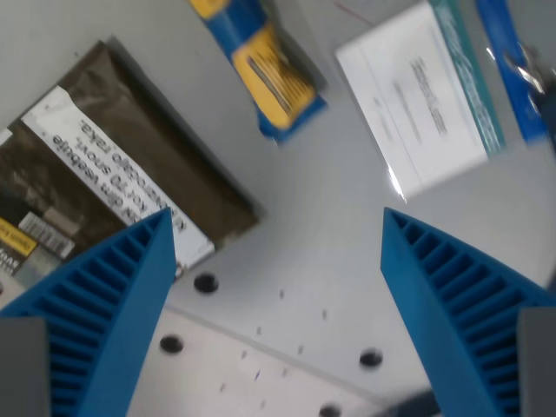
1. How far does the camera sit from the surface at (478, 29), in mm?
309 millimeters
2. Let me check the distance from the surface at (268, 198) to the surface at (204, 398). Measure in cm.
18.1 centimeters
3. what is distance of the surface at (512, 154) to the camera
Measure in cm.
34.0 centimeters
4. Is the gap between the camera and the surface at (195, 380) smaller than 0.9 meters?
yes
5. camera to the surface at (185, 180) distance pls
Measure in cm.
34.2 centimeters
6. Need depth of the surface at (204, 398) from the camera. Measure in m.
0.423 meters
